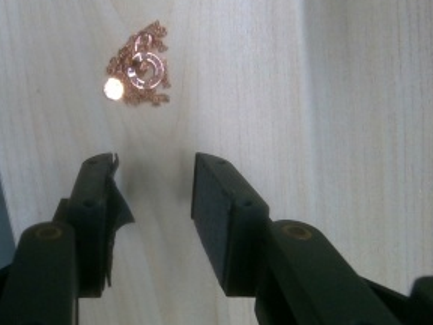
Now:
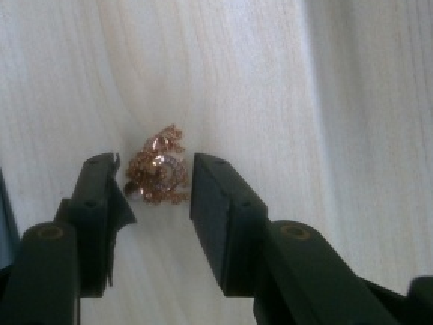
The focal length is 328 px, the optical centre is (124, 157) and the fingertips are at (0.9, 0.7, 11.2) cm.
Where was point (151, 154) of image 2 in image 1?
[133, 52]
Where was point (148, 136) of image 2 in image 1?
[131, 33]
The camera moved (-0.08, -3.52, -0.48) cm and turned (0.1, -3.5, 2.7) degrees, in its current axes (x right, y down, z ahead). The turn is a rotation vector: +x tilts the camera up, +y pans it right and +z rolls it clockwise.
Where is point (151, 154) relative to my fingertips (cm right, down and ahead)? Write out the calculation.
Same point in image 1: (133, 52)
Lens distortion: small
With the camera's turn undone = (133, 52) rotated by (-0.1, 3.5, -2.7) degrees = (148, 52)
Shift in y = 52 - 154 = -102 px
Pixels from centre = 52 - 157 = -105 px
Depth = (focal length * move down - pixels from centre * move ahead) / shift = (328 * (-3.52) - (-105) * (-0.48)) / (-102) = (-1154.56 - 50.4) / (-102) = -1204.96 / (-102) = 11.8 cm
Right of the camera = (x - centre x) * depth / focal length = (151 - 124) * 11.8 / 328 = 1.0 cm
Down from the camera = (y - centre y) * depth / focal length = (154 - 157) * 11.8 / 328 = -0.1 cm
Offset = (right, down, depth) - fingertips = (1.0, -0.1, 11.8) - (0.9, 0.7, 11.2) = (0.1, -0.8, 0.6) cm
Would closing now pinch that exact spot? maybe
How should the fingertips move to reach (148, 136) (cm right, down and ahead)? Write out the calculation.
Same point in image 1: (131, 33)
Lens distortion: small
With the camera's turn undone = (131, 33) rotated by (-0.1, 3.5, -2.7) degrees = (145, 33)
Shift in y = 33 - 136 = -103 px
Pixels from centre = 33 - 157 = -124 px
Depth = (focal length * move down - pixels from centre * move ahead) / shift = (328 * (-3.52) - (-124) * (-0.48)) / (-103) = (-1154.56 - 59.52) / (-103) = -1214.08 / (-103) = 11.8 cm
Right of the camera = (x - centre x) * depth / focal length = (148 - 124) * 11.8 / 328 = 0.9 cm
Down from the camera = (y - centre y) * depth / focal length = (136 - 157) * 11.8 / 328 = -0.8 cm
Offset = (right, down, depth) - fingertips = (0.9, -0.8, 11.8) - (0.9, 0.7, 11.2) = (0.0, -1.5, 0.6) cm
Would closing now pinch that exact spot? maybe
